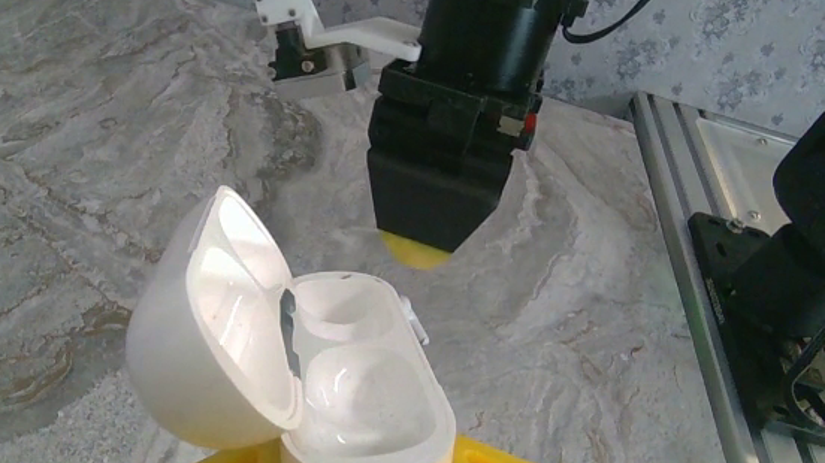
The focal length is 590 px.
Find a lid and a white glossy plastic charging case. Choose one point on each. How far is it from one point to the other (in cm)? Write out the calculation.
Lid: pixel (212, 375), depth ≈ 6.5 cm
White glossy plastic charging case: pixel (354, 405), depth ≈ 7.4 cm
Gap across the image ≈ 1.7 cm
Depth gap = 7.4 - 6.5 = 0.9 cm
Distance = √(gap across the image² + depth gap²) = √(1.7² + 0.9²) = 1.9 cm
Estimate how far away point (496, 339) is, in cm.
36.1
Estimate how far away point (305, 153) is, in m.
0.45
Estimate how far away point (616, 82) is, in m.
0.65
